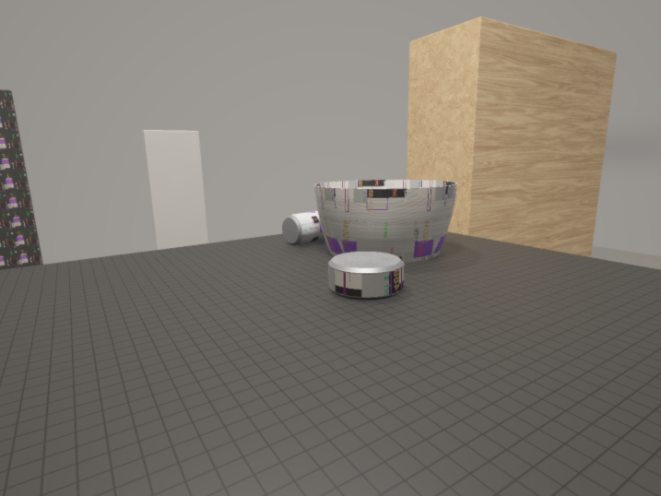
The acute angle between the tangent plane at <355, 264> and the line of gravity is 89 degrees.
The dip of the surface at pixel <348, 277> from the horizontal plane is 89 degrees.
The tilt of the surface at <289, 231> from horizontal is 90 degrees.
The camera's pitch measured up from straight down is 77 degrees.
